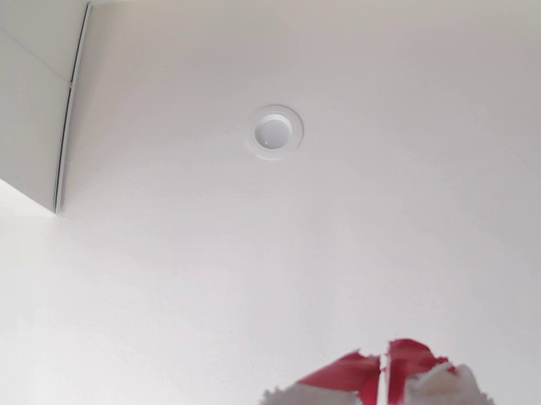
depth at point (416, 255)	1.47 m
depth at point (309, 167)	1.56 m
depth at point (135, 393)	1.48 m
